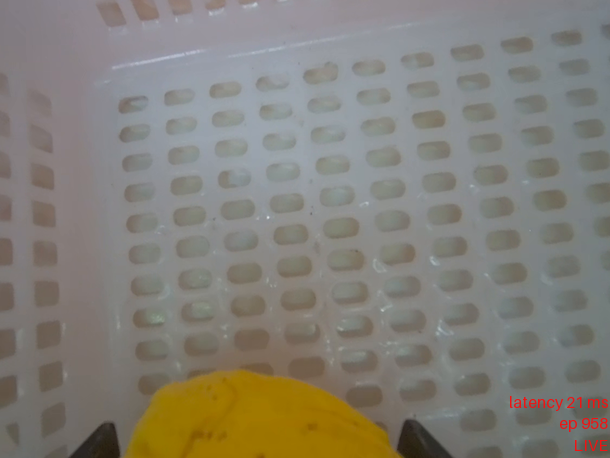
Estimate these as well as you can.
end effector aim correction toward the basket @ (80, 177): 2.1 inches to the left and 2.0 inches up
